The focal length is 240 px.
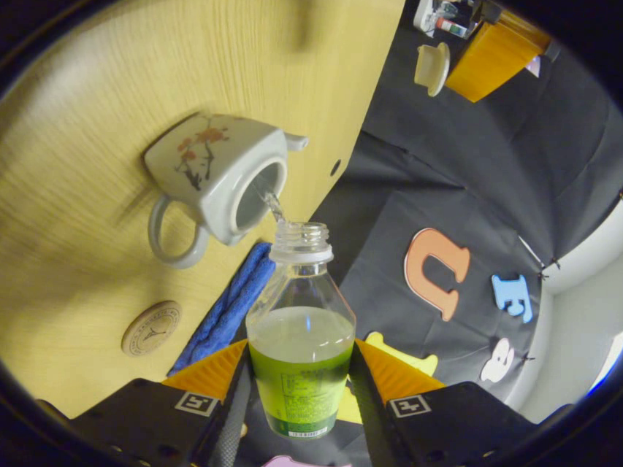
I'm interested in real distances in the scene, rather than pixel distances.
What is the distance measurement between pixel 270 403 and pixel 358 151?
42.15 inches

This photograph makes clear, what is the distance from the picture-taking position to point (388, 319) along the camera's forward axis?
632 millimetres

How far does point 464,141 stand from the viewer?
82.6 centimetres

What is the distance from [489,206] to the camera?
1011 mm

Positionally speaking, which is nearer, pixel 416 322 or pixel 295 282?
pixel 295 282

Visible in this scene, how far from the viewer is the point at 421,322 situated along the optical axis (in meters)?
0.648

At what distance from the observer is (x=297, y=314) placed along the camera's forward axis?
0.102m

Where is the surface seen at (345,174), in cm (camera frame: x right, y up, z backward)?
(13.7, 26.5, -89.7)

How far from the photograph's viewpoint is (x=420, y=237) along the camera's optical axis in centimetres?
80.5

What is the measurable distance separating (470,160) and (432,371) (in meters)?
1.033

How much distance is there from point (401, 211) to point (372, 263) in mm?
283

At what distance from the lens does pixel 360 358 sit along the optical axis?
10.8cm

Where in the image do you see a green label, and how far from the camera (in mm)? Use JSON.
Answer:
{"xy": [302, 392], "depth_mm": 95}

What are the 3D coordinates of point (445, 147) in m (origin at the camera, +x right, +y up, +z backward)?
(0.637, 0.466, -0.910)

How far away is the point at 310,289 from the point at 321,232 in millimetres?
31

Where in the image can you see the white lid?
(432, 68)

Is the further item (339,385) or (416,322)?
(416,322)

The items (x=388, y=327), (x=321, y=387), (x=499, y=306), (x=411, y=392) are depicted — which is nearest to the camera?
(x=411, y=392)

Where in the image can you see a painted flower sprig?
(207, 152)

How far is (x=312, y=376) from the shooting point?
0.094 metres
